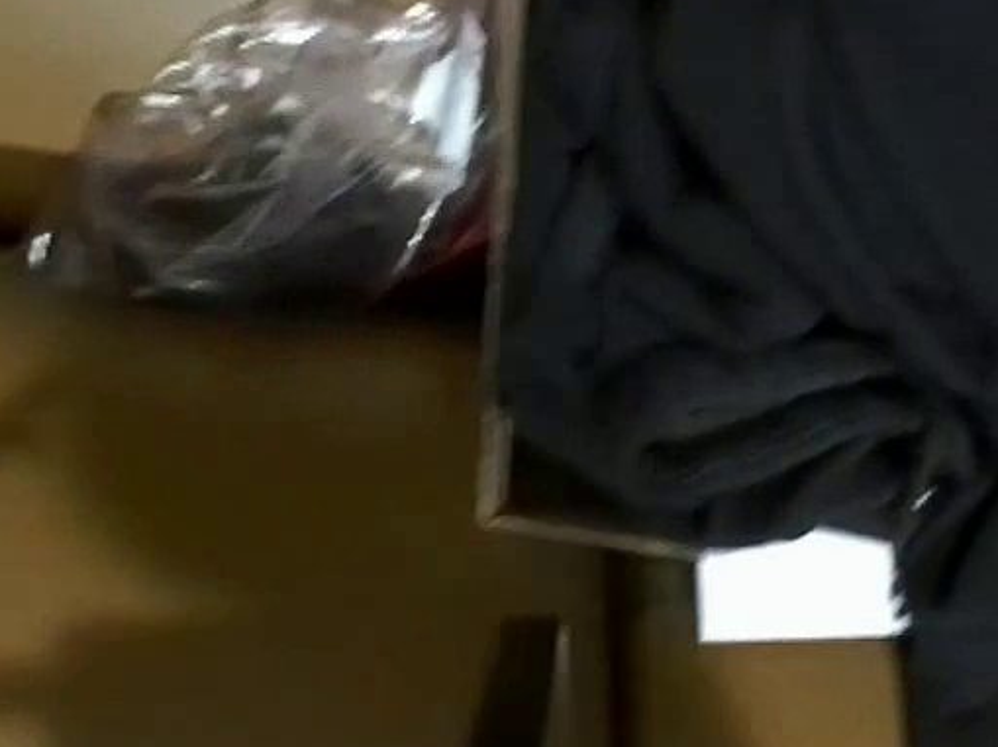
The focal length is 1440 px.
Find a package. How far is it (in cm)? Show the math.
Pixel: (273, 185)
Endpoints: (232, 13), (332, 306)
Apparent size = √((332 - 232)² + (306 - 13)²) = 310 px
Actual size ≈ 13.6 cm
Depth = focal length × actual size / apparent size = 1440 × 13.6 / 310 = 63.2 cm
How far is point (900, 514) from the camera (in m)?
0.523
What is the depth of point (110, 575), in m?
0.521
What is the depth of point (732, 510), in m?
0.510
